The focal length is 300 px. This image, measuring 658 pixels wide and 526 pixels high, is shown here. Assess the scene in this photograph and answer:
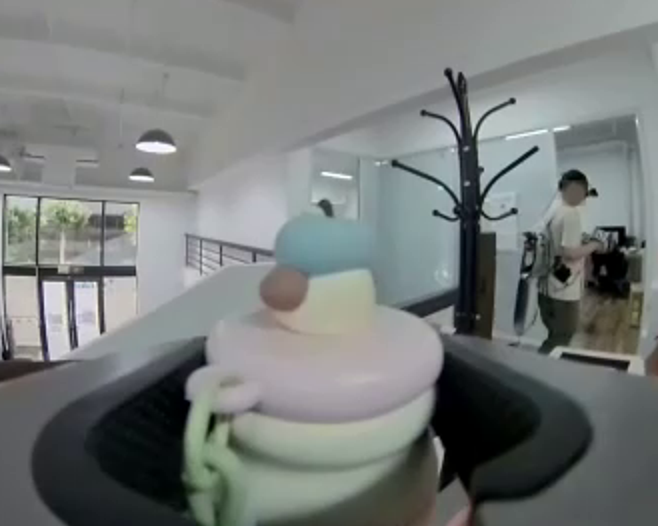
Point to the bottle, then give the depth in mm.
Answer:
(321, 461), 83 mm

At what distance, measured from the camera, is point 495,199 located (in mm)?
3201

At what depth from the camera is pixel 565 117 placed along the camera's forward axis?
2432 millimetres

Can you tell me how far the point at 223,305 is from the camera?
225.2 centimetres

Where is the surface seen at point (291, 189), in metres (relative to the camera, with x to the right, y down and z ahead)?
(-0.460, -0.890, 3.546)

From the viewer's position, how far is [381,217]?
4544 millimetres

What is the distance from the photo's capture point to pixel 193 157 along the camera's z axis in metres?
5.756

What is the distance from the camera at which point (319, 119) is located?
2.513 m

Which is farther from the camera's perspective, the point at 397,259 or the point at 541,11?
the point at 397,259

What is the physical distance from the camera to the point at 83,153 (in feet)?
14.996

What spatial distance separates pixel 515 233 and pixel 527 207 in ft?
1.033

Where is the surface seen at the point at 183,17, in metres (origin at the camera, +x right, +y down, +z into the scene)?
(-1.630, -2.648, 2.389)

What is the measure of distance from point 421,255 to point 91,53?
5.214m

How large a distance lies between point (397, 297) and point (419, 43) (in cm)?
345.1

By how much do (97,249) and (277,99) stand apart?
216.90 inches

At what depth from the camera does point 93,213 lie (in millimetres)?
5456

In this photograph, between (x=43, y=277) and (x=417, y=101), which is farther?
(x=43, y=277)

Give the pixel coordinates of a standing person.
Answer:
(573, 261)

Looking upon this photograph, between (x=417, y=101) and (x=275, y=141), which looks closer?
(x=417, y=101)

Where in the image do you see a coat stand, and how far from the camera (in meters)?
(469, 187), 0.728 meters
